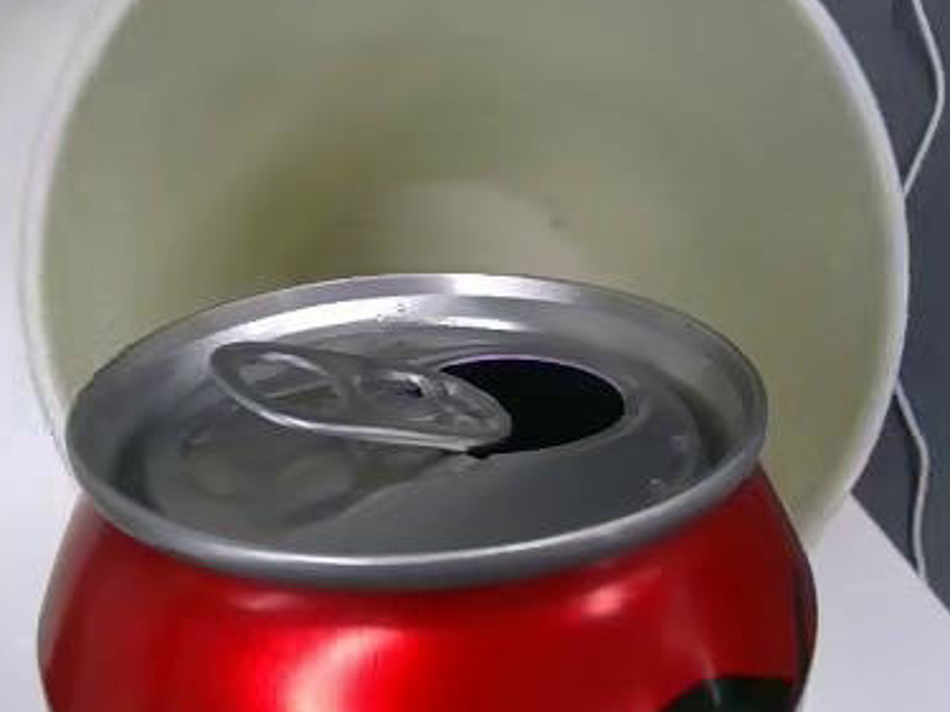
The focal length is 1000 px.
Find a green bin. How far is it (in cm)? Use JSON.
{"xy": [485, 82], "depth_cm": 34.2}
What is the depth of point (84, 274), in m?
0.251
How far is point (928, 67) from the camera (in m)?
1.217
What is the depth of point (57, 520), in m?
0.463
